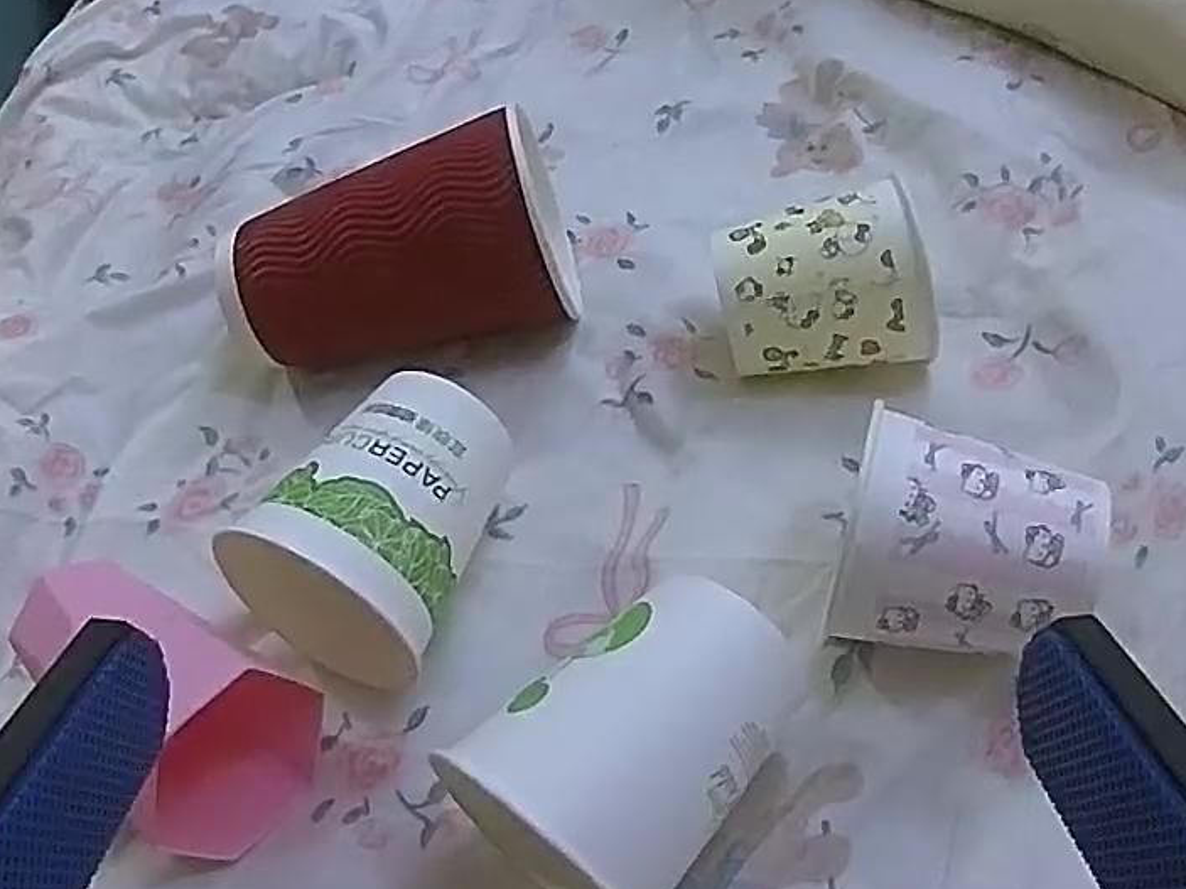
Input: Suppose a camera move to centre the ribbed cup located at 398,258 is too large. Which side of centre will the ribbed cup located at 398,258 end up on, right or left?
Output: right
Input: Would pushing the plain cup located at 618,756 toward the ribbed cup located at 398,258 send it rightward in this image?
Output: no
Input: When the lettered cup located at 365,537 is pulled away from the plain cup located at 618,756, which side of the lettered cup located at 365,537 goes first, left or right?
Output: left
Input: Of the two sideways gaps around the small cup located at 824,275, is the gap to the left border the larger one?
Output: yes
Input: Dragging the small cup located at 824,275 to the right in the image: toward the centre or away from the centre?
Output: away from the centre
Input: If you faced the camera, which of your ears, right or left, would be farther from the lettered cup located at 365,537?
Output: left
